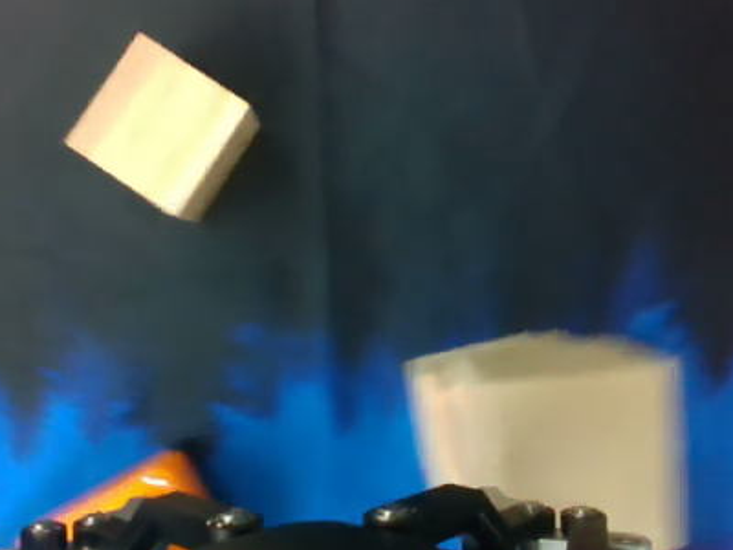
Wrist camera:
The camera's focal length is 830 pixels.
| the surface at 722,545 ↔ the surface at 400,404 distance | 18.7 cm |
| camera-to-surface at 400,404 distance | 44.0 cm |
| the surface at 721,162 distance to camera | 44.4 cm |
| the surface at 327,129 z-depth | 43.2 cm |
